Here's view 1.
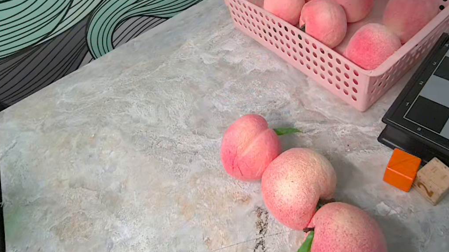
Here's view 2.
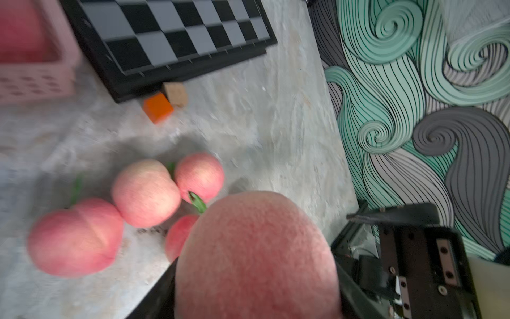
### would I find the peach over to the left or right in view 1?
right

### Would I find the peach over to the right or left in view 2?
left

